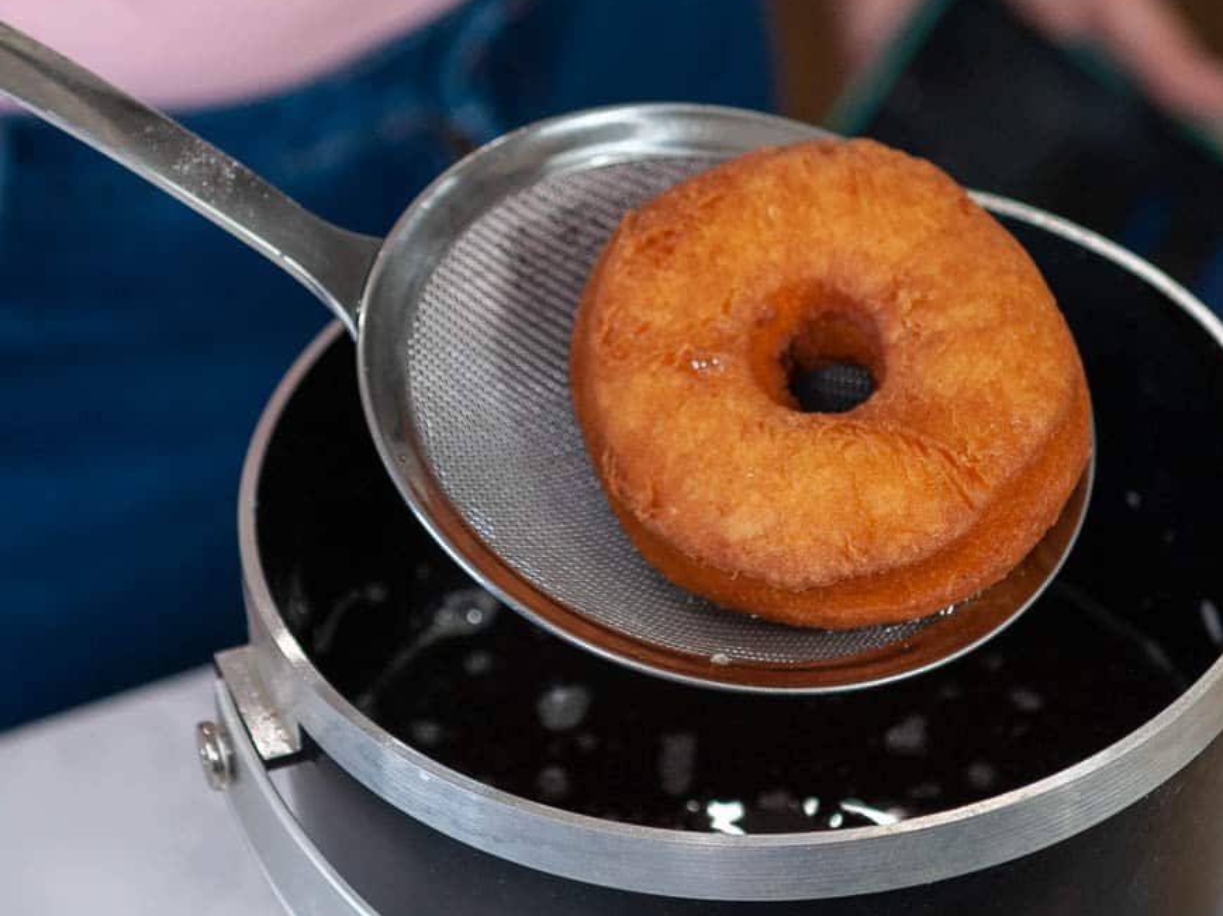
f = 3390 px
width of the golden brown donut at (x=809, y=307) in scene (m): 0.090
the metal rim of strainer at (x=470, y=543) width (real) (m): 0.121
